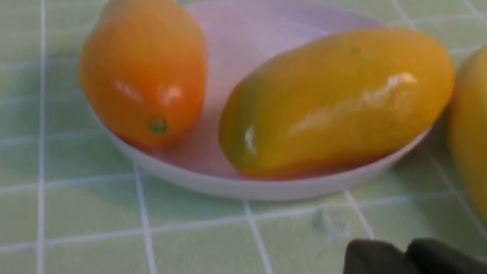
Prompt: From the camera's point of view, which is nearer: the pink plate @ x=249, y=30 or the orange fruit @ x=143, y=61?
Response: The orange fruit.

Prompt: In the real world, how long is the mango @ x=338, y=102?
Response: 11.2 cm.

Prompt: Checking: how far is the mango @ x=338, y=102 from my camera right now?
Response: 27.4 cm.

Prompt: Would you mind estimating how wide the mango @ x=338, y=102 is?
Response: 6.2 cm.

